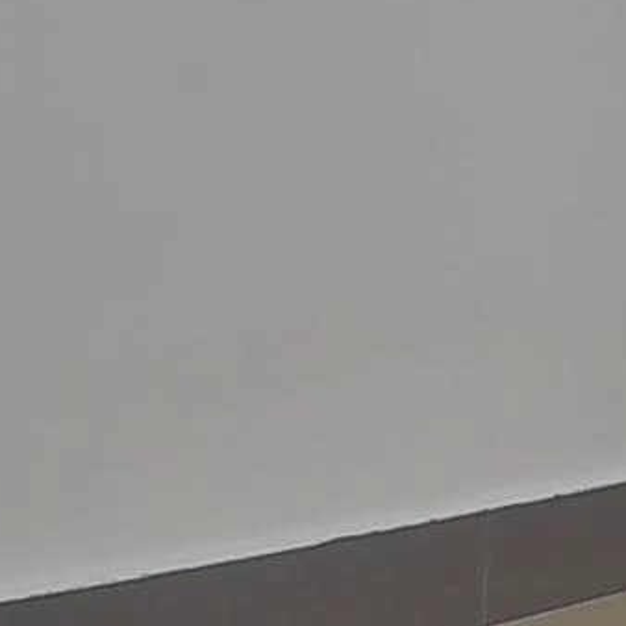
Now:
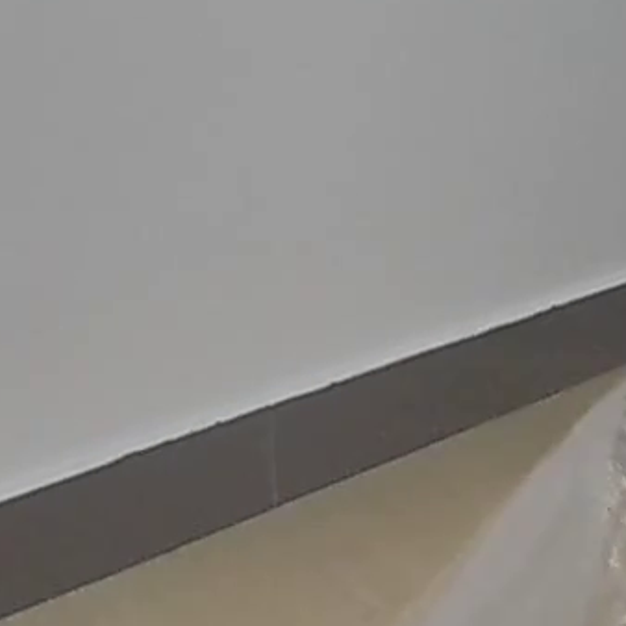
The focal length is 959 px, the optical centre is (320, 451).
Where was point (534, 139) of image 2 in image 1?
out of view
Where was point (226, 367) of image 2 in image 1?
[451, 463]
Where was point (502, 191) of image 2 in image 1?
out of view
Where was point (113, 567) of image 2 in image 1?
out of view
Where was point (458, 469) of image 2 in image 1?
out of view
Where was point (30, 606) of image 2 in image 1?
out of view
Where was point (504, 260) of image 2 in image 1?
out of view
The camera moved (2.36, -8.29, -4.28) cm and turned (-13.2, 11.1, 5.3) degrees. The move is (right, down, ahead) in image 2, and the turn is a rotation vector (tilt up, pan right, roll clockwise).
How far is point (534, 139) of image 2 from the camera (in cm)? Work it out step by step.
Same point in image 1: out of view, so can't triangulate
Depth by eye ≈ 73.3 cm
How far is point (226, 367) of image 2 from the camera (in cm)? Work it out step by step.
Same point in image 1: (451, 463)
Lens distortion: small
Without the rotation = (451, 463) rotated by (13.2, -11.1, -5.3) degrees = (255, 235)
Disparity in y = 235 − 367 = -132 px
Pixels from centre = 235 − 451 = -216 px
Depth = (focal length × move down − pixels from centre × move ahead) / disparity = (959 × (-8.29) − (-216) × (-4.28)) / (-132) = (-7950.11 − 924.48) / (-132) = -8874.59 / (-132) = 67.2 cm
